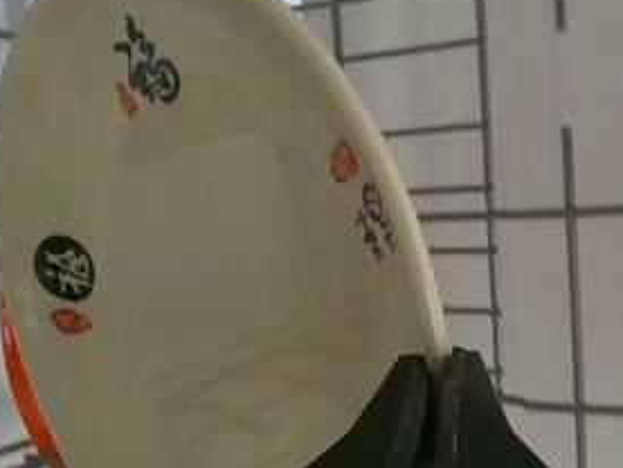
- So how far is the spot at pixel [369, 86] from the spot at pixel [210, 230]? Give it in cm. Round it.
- 39 centimeters.
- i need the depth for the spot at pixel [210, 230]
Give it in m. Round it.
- 0.18 meters.
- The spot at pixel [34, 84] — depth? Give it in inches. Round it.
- 8 inches.
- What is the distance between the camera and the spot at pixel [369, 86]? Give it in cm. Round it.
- 55 centimeters.
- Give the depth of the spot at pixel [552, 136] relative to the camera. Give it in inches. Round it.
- 20 inches.
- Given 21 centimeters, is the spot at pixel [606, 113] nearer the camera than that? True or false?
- False.
